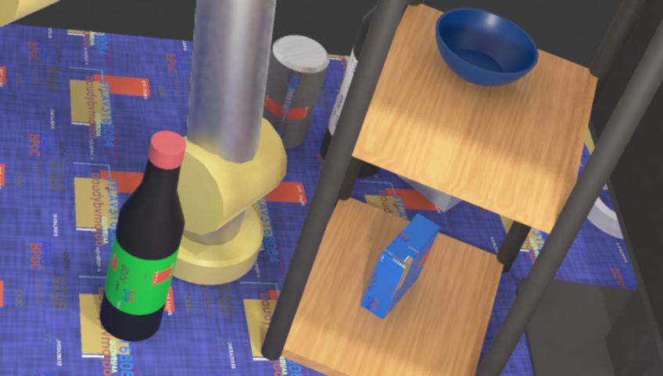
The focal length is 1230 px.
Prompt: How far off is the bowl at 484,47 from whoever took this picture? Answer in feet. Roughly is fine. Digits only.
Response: 4

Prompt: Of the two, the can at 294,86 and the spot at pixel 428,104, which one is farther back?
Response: can at 294,86

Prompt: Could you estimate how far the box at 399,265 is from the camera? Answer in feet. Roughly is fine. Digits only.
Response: 4

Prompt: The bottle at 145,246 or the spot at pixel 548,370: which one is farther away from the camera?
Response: spot at pixel 548,370

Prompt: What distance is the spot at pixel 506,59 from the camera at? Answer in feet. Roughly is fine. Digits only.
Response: 4

